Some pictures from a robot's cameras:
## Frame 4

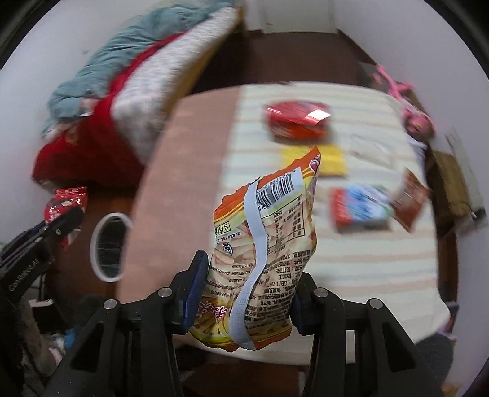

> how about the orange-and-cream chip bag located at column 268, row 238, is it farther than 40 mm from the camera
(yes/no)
Yes.
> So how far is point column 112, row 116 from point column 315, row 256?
748 mm.
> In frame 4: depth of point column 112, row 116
526 mm.
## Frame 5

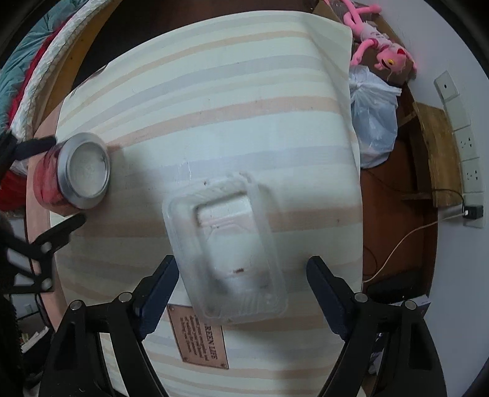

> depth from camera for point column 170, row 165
139 mm.
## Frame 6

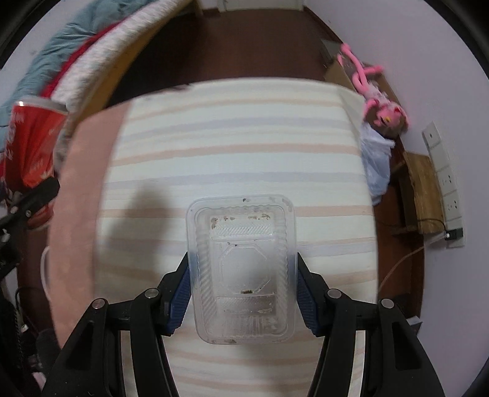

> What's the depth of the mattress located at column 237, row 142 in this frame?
246 mm.
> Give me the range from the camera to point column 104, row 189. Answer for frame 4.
1080 mm.
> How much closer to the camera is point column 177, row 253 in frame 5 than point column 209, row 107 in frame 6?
133 mm.
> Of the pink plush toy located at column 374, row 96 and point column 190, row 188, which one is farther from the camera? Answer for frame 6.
The pink plush toy located at column 374, row 96.
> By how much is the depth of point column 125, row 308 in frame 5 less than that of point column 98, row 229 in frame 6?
167 mm.
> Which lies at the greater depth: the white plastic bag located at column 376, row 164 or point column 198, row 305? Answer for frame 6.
The white plastic bag located at column 376, row 164.
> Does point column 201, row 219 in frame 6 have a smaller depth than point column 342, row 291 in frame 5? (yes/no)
No.
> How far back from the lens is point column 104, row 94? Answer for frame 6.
482 mm.
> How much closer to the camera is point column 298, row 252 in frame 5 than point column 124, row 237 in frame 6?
97 mm.
